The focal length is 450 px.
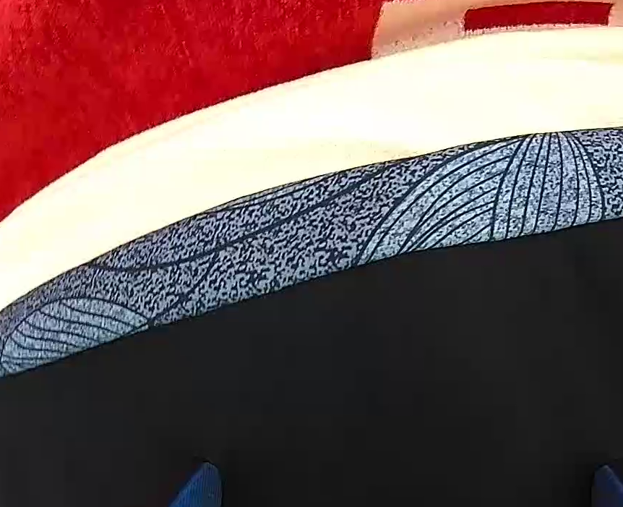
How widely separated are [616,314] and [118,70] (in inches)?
8.13

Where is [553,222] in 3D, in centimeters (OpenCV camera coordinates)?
(7.1, -1.1, 11.9)

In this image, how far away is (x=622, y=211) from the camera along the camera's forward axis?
0.115 m

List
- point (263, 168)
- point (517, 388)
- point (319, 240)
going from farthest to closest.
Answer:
point (263, 168)
point (319, 240)
point (517, 388)

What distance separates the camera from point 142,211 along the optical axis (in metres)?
0.183

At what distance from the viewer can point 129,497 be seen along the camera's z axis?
0.119 m

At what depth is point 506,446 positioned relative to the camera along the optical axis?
9.4 cm

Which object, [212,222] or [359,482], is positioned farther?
[212,222]

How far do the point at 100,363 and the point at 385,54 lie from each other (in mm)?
168

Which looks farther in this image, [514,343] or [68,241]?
[68,241]

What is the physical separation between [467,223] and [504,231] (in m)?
0.012

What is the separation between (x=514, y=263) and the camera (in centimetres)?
11.8

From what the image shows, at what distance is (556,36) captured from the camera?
0.164 metres

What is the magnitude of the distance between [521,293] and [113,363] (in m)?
0.136

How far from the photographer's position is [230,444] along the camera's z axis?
11.8 cm

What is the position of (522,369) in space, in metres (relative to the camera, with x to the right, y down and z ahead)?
(0.054, 0.029, 0.103)

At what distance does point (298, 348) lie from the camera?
126 millimetres

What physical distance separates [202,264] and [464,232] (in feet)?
0.266

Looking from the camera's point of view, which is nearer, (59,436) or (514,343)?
(514,343)

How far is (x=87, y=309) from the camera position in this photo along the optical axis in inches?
5.78

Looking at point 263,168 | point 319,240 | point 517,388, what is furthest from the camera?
point 263,168

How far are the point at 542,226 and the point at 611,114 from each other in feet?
0.248

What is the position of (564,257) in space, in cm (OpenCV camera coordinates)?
(7.3, -0.1, 11.4)
